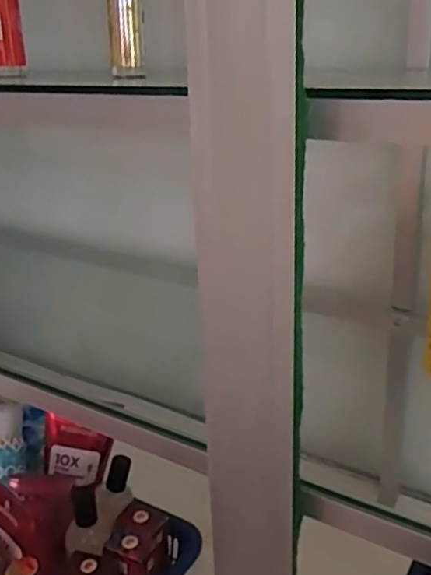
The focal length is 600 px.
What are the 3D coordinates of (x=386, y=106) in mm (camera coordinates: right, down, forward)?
(152, -161, 524)

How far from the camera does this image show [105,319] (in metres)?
1.218

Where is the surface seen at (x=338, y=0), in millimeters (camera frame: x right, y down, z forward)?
(97, -226, 460)

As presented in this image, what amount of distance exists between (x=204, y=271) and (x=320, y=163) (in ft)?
0.825

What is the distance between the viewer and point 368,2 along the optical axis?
0.475 m

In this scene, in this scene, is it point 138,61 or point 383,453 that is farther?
point 383,453

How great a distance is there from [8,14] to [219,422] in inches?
16.38

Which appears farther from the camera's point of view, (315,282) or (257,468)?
(315,282)

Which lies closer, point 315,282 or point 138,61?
point 138,61

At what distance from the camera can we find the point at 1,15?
527 mm

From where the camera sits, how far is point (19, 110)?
1.010 meters

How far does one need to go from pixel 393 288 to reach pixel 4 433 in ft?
1.325

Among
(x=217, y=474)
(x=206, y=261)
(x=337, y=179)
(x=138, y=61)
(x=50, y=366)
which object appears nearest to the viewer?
(x=206, y=261)

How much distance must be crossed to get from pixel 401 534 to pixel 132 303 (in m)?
0.899

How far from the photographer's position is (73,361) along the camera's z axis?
1187 mm

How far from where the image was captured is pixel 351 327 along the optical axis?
2.030 ft

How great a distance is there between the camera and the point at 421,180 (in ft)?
1.829

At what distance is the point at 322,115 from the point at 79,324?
79.6 centimetres

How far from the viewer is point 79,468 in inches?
22.58

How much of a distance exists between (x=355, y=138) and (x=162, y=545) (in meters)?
0.407

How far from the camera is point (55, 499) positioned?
54.8cm

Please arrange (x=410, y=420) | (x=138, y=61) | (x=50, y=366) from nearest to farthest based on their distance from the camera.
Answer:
1. (x=138, y=61)
2. (x=410, y=420)
3. (x=50, y=366)

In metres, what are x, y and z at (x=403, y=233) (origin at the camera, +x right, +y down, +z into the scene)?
(0.183, -0.052, 0.578)
